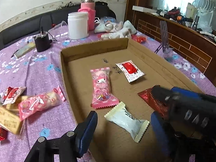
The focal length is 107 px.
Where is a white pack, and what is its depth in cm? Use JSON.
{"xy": [128, 124], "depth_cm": 13.1}
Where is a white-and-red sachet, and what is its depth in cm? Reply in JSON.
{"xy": [130, 70], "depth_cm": 21.6}
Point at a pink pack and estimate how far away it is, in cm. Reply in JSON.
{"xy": [102, 88], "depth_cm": 16.6}
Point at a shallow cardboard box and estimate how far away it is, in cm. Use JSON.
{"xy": [91, 50], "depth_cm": 26.5}
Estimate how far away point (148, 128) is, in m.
0.145
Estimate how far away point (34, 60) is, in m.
0.231
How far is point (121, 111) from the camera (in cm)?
14.5
